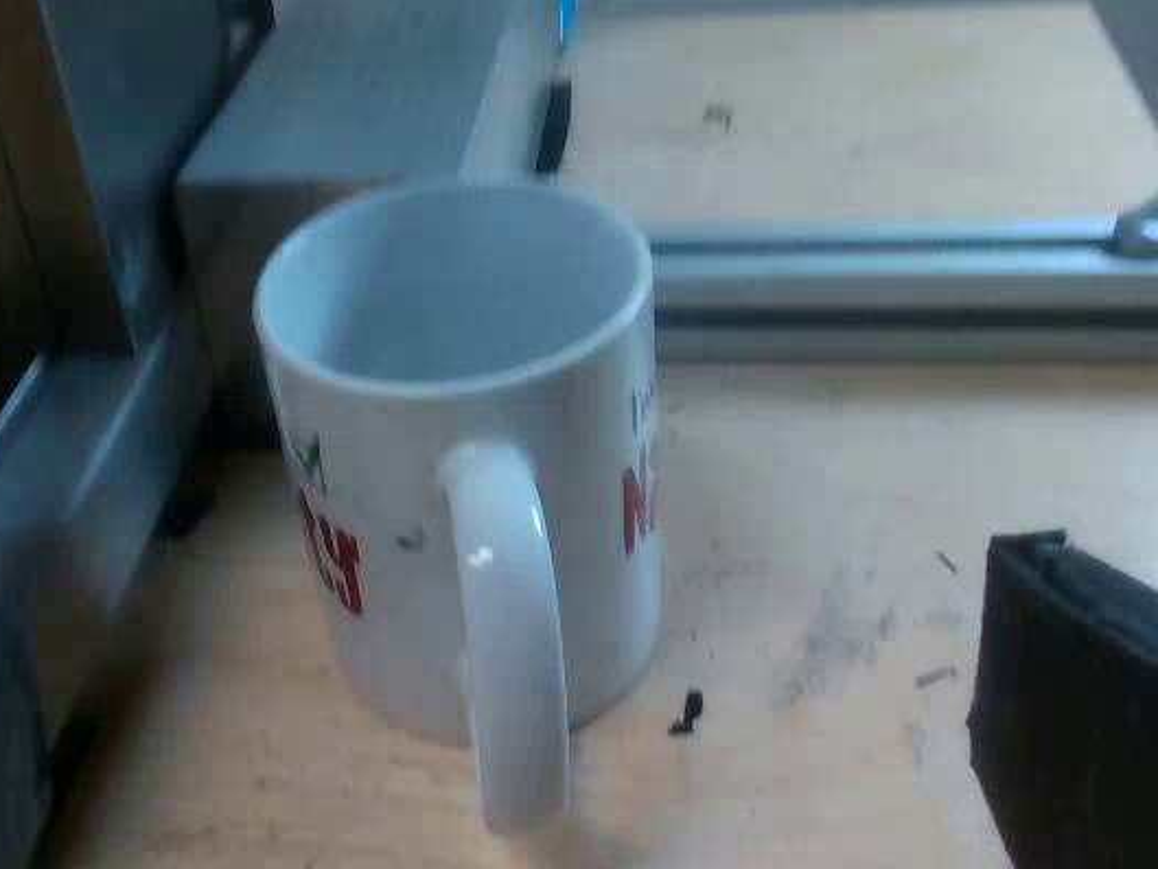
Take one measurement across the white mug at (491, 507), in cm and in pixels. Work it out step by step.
Real size ≈ 7.4 cm
Edges: (300, 513), (653, 502)
Size in the image = √((653 - 300)² + (513 - 502)²) = 353 px
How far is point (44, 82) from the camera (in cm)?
30.2
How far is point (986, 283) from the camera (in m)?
0.377
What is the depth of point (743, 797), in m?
0.280
